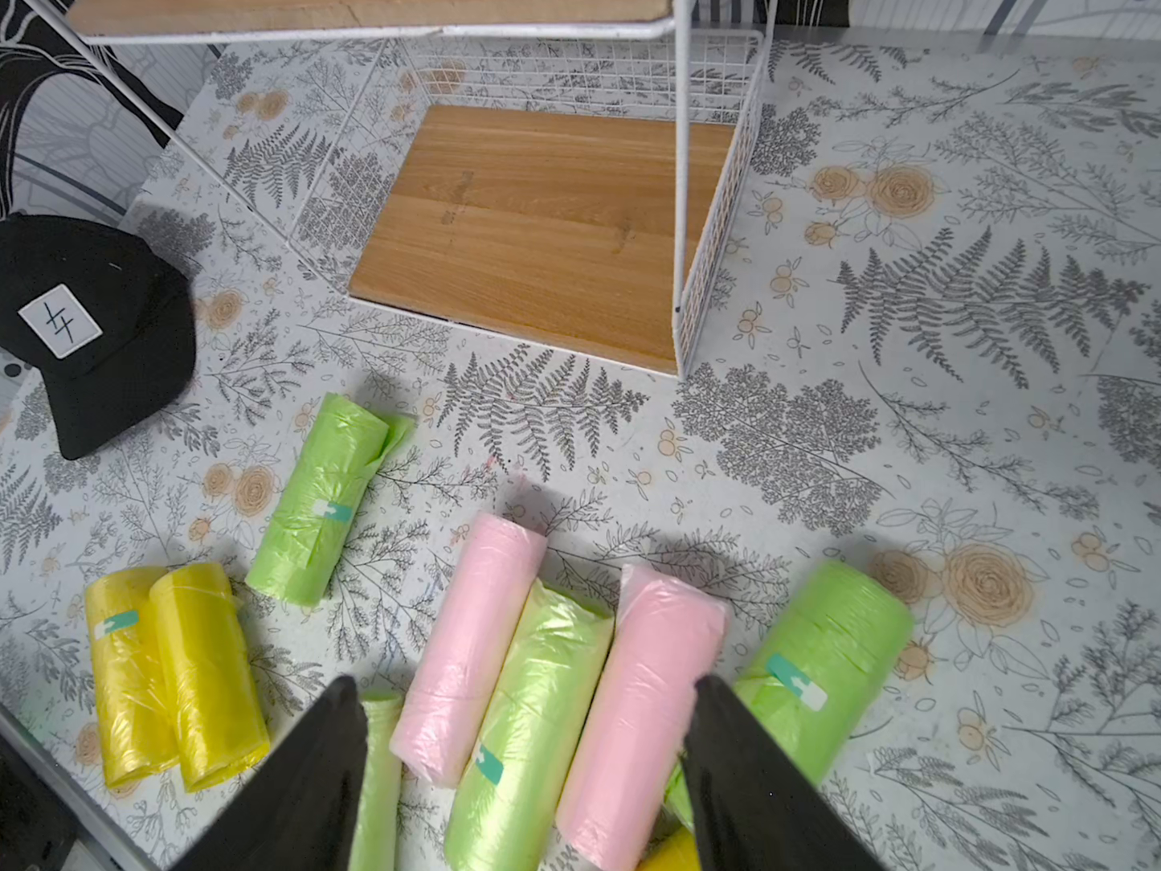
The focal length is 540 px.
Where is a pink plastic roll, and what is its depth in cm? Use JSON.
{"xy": [503, 552], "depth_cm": 32.7}
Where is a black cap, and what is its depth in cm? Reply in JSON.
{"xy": [85, 308], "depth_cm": 48.7}
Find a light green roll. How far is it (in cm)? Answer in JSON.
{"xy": [808, 686], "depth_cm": 26.1}
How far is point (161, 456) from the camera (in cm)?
48.6
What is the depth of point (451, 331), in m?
0.44
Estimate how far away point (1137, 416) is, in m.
0.29
